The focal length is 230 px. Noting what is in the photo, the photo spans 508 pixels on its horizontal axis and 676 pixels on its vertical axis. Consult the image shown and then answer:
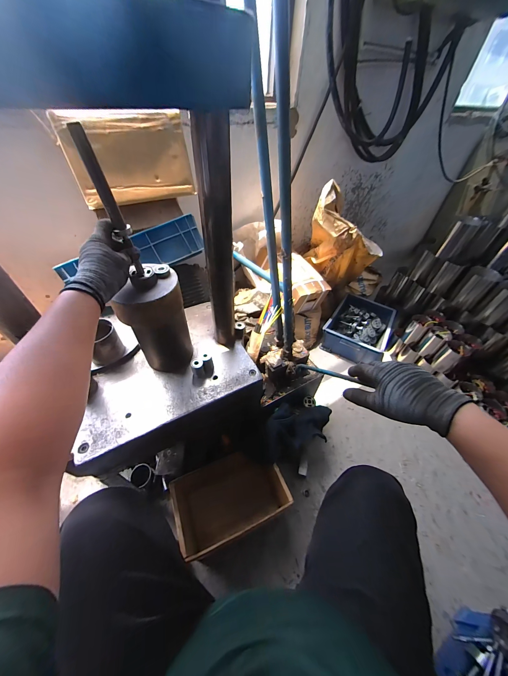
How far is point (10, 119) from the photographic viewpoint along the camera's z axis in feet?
2.050

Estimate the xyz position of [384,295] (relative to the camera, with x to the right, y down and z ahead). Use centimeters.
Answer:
(77.4, -25.6, 139.6)

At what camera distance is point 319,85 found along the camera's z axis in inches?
35.36

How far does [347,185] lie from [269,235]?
39.88 inches

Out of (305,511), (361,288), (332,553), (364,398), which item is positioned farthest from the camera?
(361,288)

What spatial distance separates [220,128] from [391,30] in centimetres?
108.1

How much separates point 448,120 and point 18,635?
2.181 metres

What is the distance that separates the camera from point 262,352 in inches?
31.87

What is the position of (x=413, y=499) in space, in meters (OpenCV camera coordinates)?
(0.551, 0.559, 0.810)

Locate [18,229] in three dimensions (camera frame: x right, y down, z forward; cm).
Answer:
(-74.8, -34.5, 74.8)

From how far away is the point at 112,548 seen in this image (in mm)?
385

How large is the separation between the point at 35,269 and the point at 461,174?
99.40 inches

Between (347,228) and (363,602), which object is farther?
(347,228)

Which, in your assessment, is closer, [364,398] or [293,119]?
[364,398]

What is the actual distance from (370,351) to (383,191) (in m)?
1.026

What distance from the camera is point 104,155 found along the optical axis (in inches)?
23.73

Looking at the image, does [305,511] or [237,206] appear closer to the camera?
[305,511]

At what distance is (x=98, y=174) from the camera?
0.363 metres

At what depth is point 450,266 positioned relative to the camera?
1.049 meters

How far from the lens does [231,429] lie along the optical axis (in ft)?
2.720

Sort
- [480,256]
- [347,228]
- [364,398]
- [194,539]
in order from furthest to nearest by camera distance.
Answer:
[480,256]
[347,228]
[194,539]
[364,398]

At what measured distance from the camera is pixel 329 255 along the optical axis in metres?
1.103

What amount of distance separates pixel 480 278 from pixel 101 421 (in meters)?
1.434
